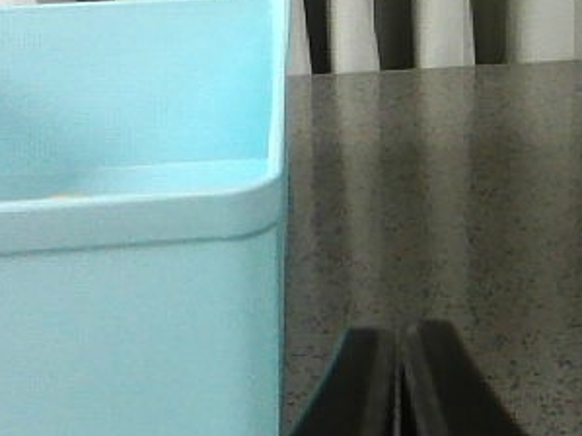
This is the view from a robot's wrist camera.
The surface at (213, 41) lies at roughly 563mm from the camera.
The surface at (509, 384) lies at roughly 349mm from the camera.
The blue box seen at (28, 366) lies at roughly 292mm from the camera.
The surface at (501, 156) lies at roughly 567mm from the camera.
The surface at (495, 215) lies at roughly 488mm from the camera.
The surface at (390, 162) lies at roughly 573mm from the camera.
